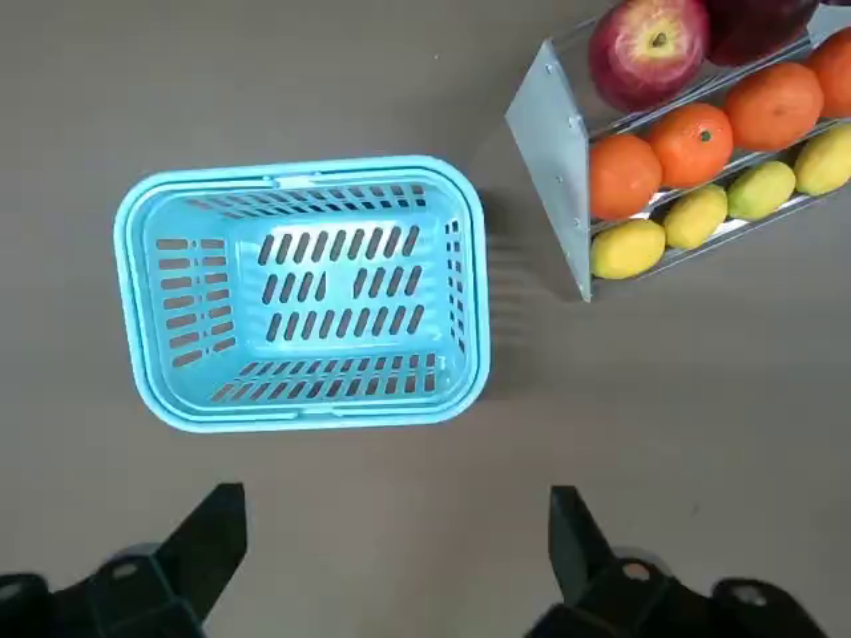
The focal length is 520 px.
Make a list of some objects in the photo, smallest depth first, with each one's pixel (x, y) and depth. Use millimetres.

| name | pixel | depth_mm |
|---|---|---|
| red apple | [642, 53] | 344 |
| metal fruit rack | [557, 112] | 416 |
| orange fruit | [773, 108] | 435 |
| orange fruit | [625, 173] | 443 |
| orange fruit | [692, 144] | 448 |
| yellow lemon | [759, 192] | 550 |
| yellow lemon | [630, 249] | 552 |
| yellow lemon | [694, 217] | 556 |
| blue plastic basket | [335, 294] | 627 |

